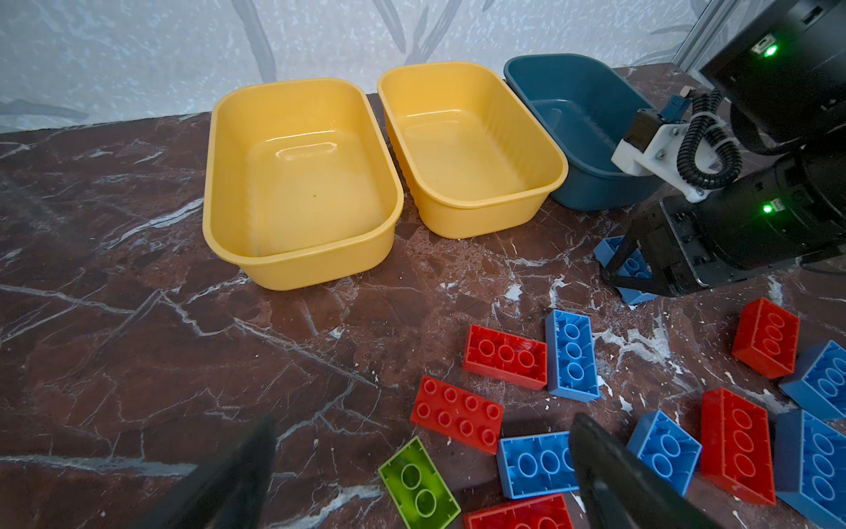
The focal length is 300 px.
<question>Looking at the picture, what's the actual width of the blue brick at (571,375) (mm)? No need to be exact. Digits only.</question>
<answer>40</answer>
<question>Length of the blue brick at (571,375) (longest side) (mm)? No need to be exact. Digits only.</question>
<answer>69</answer>
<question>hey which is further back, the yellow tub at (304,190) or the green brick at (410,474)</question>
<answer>yellow tub</answer>
